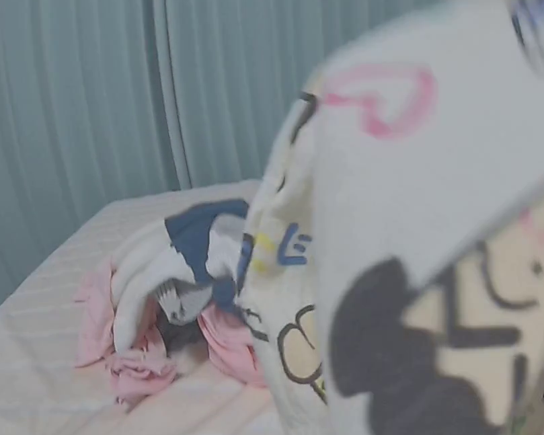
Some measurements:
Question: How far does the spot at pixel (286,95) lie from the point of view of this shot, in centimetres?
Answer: I'd estimate 139.5 centimetres.

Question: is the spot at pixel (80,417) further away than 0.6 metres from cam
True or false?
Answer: false

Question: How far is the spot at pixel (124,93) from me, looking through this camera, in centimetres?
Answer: Its depth is about 128.7 centimetres.

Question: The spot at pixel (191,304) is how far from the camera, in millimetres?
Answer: The camera is 338 millimetres from the spot at pixel (191,304).

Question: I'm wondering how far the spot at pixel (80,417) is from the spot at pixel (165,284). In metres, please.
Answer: It's about 0.170 metres.

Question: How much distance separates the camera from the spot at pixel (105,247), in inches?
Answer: The camera is 32.9 inches from the spot at pixel (105,247).

